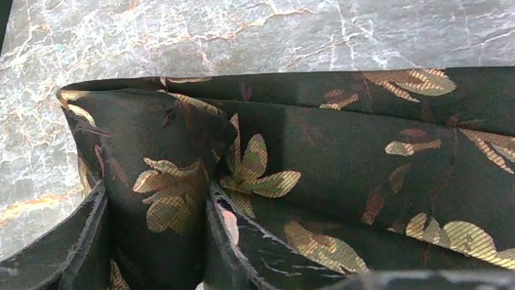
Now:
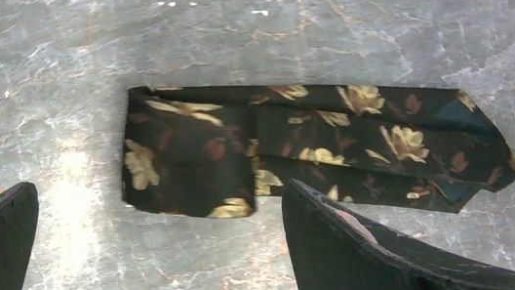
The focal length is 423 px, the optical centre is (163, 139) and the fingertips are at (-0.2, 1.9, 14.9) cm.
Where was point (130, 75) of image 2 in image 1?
[180, 45]
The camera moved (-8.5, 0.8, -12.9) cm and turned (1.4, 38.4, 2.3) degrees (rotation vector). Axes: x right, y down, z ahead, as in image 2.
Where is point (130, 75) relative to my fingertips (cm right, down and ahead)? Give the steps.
Match in image 1: (180, 45)
Lens distortion: small
Without the rotation = (180, 45) rotated by (-1.4, -38.4, -2.3) degrees = (-150, 41)
Shift in x = -150 - 130 = -280 px
Pixels from centre = -150 - 163 = -313 px
Depth = (focal length * move right - pixels from centre * move ahead) / shift = (423 * (-8.5) - (-313) * (-12.9)) / (-280) = (-3595.5 - 4037.7) / (-280) = -7633.2 / (-280) = 27.3 cm
Right of the camera = (x - centre x) * depth / focal length = (130 - 163) * 27.3 / 423 = -2.1 cm
Down from the camera = (y - centre y) * depth / focal length = (75 - 139) * 27.3 / 423 = -4.1 cm
Offset = (right, down, depth) - fingertips = (-2.1, -4.1, 27.3) - (-0.2, 1.9, 14.9) = (-1.9, -6.0, 12.4) cm
Between the fingers? no
